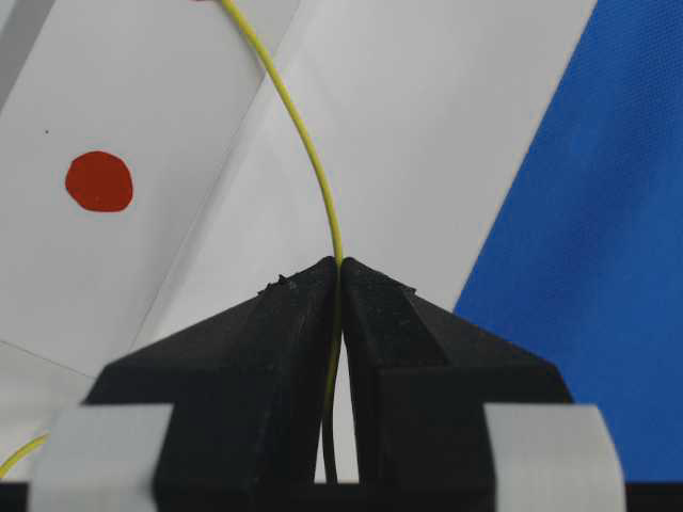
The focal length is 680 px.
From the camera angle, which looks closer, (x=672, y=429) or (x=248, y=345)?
(x=248, y=345)

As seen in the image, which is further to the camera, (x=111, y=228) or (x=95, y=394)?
(x=111, y=228)

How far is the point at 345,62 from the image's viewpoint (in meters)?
0.203

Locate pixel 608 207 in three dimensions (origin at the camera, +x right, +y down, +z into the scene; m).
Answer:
(0.097, -0.015, 0.236)

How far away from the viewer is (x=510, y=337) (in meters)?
0.231

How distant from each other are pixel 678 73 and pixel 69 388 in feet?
0.732

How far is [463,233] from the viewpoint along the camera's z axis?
21.6cm

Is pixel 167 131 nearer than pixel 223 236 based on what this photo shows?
Yes

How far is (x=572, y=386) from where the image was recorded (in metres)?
0.238

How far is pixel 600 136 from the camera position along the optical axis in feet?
0.761

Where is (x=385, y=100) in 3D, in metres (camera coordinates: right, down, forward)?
(0.017, -0.046, 0.207)

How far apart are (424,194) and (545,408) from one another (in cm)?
14.7

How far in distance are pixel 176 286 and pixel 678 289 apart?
0.578ft

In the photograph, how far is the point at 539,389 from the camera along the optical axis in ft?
0.237

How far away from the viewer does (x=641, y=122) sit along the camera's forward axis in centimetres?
23.4

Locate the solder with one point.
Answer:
(321, 181)

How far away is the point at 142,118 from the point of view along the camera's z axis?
174mm

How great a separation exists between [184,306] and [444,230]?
8.4 centimetres
